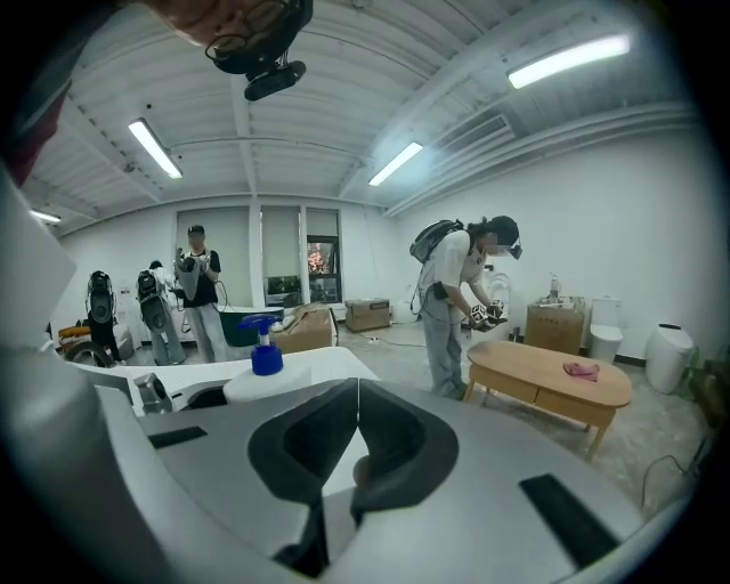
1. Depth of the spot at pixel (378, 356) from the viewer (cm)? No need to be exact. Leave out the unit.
202
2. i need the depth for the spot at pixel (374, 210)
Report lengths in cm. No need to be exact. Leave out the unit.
386
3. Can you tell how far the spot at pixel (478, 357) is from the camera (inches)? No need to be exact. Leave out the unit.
35
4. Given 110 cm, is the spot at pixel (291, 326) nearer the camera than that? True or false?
False.
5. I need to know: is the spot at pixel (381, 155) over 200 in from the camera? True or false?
False.
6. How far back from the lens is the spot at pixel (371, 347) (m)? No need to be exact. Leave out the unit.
2.30
